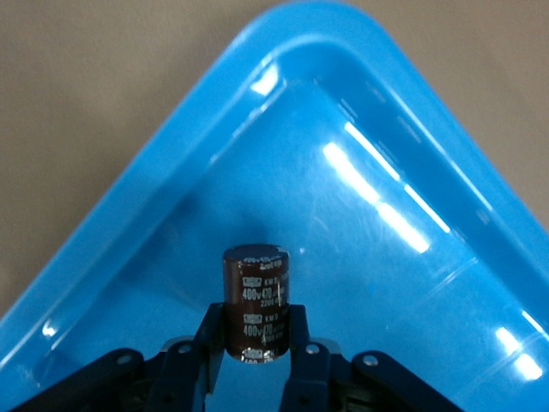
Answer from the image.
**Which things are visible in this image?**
The image shows a capacitor, a pair of black gripper fingers, a blue tray and a brownish surface beneath it.

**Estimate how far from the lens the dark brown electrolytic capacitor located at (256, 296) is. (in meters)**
The distance between the lens and the dark brown electrolytic capacitor located at (256, 296) is 0.131 m.

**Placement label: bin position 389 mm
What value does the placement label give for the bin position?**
The placement label gives a bin position of 389 mm.

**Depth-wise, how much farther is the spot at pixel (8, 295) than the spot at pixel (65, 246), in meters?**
Taking the spot at pixel (65, 246) as the reference, the spot at pixel (8, 295) is farther away by 0.037 m.

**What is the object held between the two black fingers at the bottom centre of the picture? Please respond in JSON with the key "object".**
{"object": "electrolytic capacitor"}

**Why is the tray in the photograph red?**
The tray is blue, not red.

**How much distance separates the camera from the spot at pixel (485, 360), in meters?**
The distance from the camera to the spot at pixel (485, 360) is 0.200 m.

